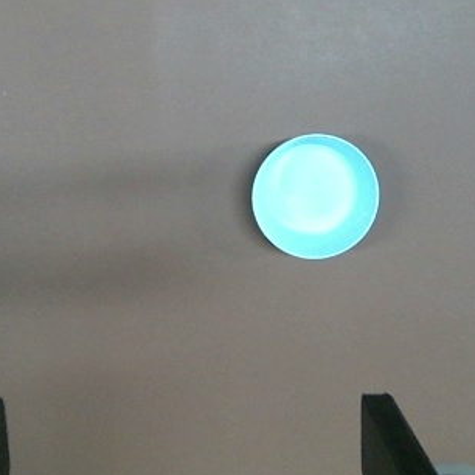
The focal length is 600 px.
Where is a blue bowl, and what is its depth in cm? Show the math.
Position in the image: (315, 191)
Endpoints: (252, 196), (377, 196)
Size in the image = 377 - 252 = 125 px
Physical size ~ 12.2 cm
Distance = focal length * physical size / size in the image = 600 * 12.2 / 125 = 58.6 cm
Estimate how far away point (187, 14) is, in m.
0.588
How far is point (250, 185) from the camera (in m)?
0.614
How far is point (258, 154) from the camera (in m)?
0.609
